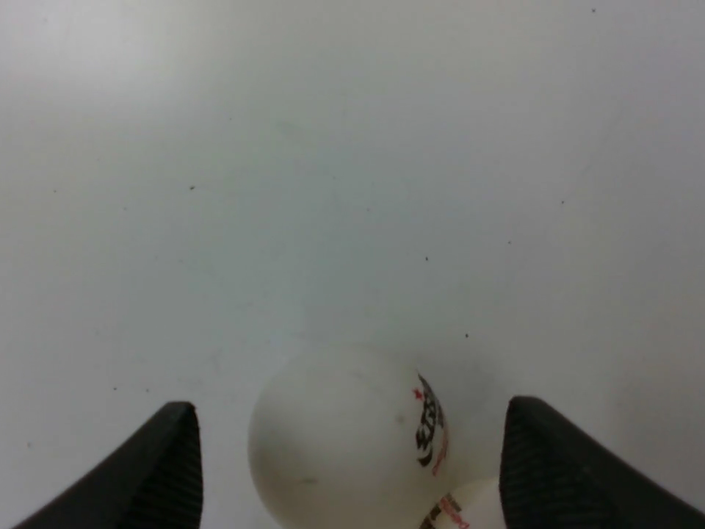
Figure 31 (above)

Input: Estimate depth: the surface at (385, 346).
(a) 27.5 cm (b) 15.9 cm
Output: (b)
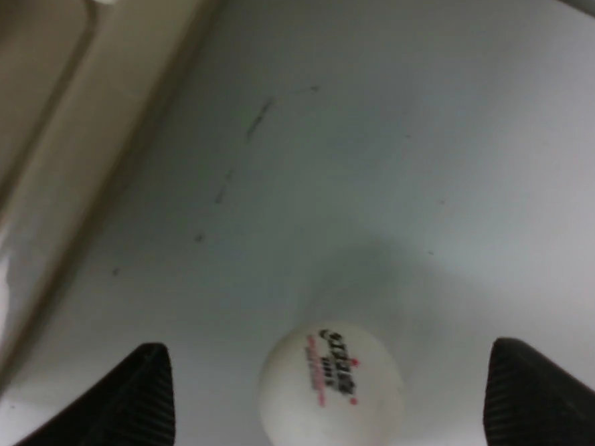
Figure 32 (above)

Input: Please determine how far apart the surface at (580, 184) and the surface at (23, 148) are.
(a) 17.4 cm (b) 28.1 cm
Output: (a)
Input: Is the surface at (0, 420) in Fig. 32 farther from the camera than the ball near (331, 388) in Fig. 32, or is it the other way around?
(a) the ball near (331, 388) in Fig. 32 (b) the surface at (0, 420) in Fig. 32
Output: (b)
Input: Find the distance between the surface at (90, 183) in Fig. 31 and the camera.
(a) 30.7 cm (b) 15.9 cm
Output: (b)
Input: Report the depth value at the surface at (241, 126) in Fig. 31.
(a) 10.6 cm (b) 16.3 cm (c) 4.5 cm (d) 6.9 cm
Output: (b)
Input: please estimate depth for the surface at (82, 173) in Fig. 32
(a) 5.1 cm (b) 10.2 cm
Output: (b)
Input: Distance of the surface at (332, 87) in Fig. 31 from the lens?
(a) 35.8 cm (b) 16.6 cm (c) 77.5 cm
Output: (b)
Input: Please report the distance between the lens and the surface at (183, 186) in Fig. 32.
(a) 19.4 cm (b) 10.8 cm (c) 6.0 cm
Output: (a)
